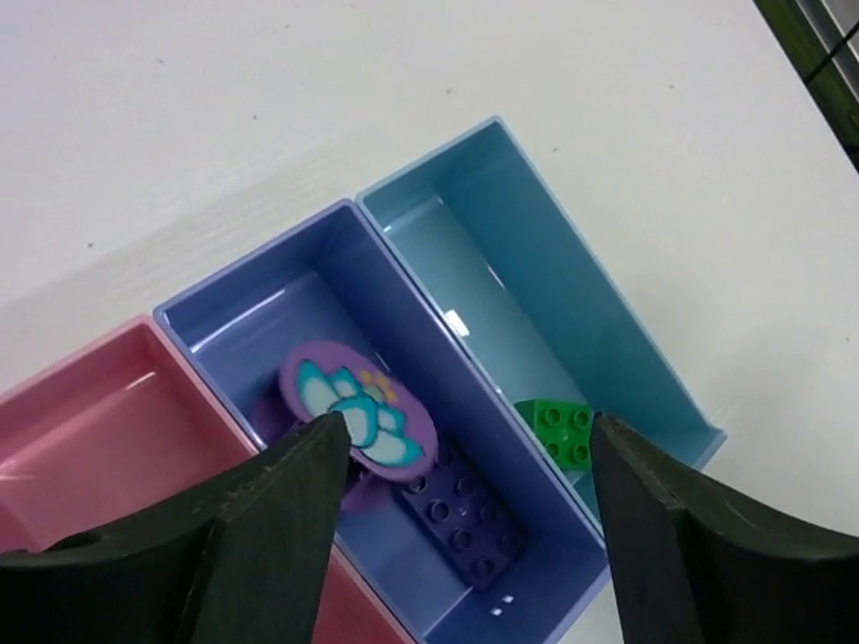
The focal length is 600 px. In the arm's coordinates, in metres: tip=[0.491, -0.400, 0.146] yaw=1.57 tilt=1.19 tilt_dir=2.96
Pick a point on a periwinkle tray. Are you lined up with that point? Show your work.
Periwinkle tray: at (252, 299)
Going straight down, the gripper lands at: (394, 456)
Error right in the picture: about -0.051 m
Error up in the picture: about 0.065 m
Picture right, in the arm's axes = (cos(yaw), sin(yaw)) = (cos(1.57), sin(1.57)) = (0.001, 1.000)
Picture up, in the arm's axes = (-sin(yaw), cos(yaw)) = (-1.000, 0.001)
Move = error right * picture right + error up * picture up = -0.051 * (0.001, 1.000) + 0.065 * (-1.000, 0.001) = (-0.065, -0.051) m
New position = tip + move = (0.491, -0.400) + (-0.065, -0.051) = (0.426, -0.451) m
Distance to move = sqrt((-0.065)^2 + (-0.051)^2) = 0.083 m
Lined up (within 0.02 m)? 0.083 >= 0.02, so no
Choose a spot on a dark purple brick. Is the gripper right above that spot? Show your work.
Dark purple brick: at (466, 521)
Going straight down, the gripper lands at: (394, 456)
Error right in the picture: about 0.047 m
Error up in the picture: about -0.021 m
Picture right, in the arm's axes = (cos(yaw), sin(yaw)) = (cos(1.57), sin(1.57)) = (0.001, 1.000)
Picture up, in the arm's axes = (-sin(yaw), cos(yaw)) = (-1.000, 0.001)
Move = error right * picture right + error up * picture up = 0.047 * (0.001, 1.000) + (-0.021) * (-1.000, 0.001) = (0.021, 0.047) m
New position = tip + move = (0.491, -0.400) + (0.021, 0.047) = (0.512, -0.353) m
Distance to move = sqrt(0.021^2 + 0.047^2) = 0.051 m
Lined up (within 0.02 m)? 0.051 >= 0.02, so no
